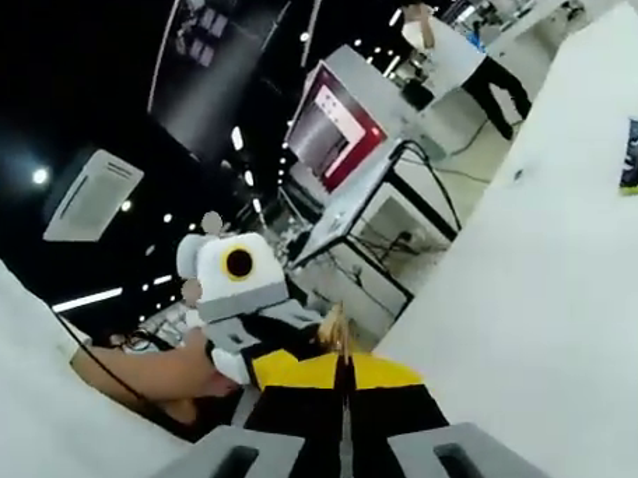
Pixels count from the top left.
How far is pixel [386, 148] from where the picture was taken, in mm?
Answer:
567
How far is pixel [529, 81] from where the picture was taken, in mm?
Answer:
1855
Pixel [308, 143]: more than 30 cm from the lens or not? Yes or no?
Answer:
Yes
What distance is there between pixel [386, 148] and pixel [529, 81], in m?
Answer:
2.460
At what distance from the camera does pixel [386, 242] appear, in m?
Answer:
2.364
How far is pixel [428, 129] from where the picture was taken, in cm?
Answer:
338.9
